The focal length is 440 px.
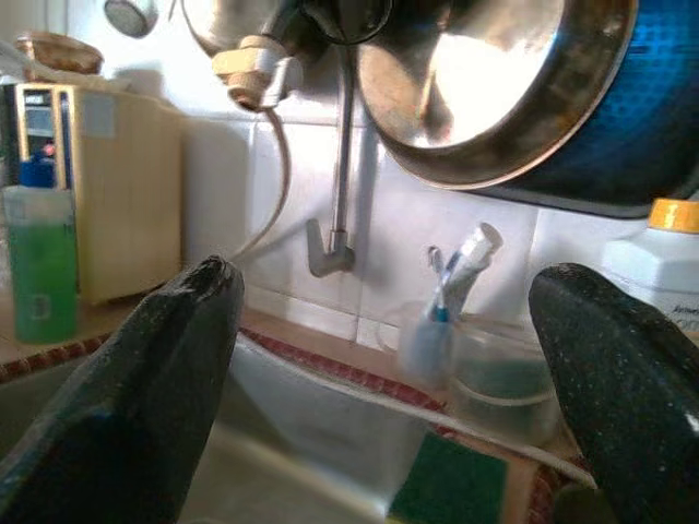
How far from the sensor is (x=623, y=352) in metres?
0.07

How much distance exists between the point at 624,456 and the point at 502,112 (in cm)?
35.4

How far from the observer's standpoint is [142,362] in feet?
0.20

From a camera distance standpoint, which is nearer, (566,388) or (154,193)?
(566,388)

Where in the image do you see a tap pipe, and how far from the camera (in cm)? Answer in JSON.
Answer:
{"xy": [343, 163], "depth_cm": 53.1}

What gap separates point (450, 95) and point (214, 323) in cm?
38.0

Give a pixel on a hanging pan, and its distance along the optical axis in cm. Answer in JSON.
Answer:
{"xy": [492, 87], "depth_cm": 37.7}

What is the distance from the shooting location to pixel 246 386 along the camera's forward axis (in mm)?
574

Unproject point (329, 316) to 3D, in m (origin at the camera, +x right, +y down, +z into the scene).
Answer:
(-0.031, 0.084, 0.610)

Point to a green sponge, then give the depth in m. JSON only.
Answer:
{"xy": [454, 484], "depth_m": 0.307}

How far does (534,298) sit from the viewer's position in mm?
97

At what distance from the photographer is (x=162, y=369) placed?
0.205ft

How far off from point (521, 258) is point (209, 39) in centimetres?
42.0

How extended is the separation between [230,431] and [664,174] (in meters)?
0.57

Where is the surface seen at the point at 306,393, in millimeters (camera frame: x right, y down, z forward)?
(-54, 165, 524)

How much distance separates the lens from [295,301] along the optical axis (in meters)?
0.64

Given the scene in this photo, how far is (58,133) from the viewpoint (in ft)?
1.77

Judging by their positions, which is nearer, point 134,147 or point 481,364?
point 481,364

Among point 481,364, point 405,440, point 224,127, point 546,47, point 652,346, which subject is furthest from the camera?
point 224,127

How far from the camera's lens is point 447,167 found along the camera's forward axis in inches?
17.63
